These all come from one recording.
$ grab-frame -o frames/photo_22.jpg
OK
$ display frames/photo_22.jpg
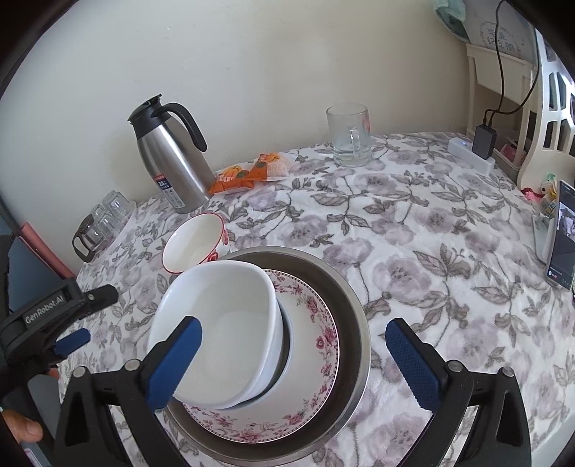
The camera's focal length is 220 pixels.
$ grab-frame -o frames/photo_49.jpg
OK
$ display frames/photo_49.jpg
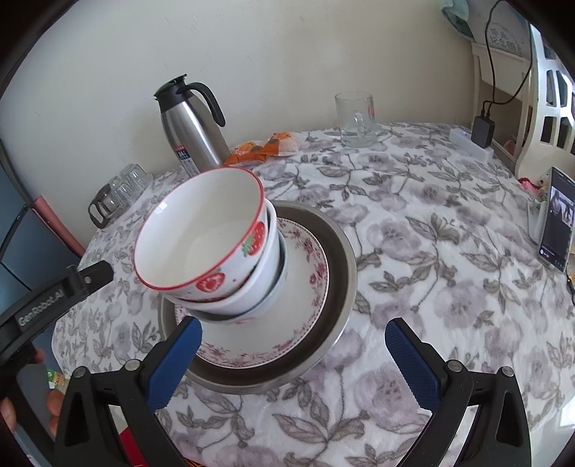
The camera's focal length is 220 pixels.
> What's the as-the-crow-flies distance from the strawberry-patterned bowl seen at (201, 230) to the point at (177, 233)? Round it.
1 inch.
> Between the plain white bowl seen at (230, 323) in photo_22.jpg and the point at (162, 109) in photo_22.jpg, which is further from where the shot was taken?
The point at (162, 109) in photo_22.jpg.
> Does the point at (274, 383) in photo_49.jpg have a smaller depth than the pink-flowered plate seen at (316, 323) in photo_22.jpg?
Yes.
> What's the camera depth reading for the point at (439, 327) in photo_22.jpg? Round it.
8 inches.
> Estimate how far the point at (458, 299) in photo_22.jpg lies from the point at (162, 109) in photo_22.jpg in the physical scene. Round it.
22 inches.
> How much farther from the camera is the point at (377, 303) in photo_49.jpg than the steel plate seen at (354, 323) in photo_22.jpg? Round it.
2 inches.
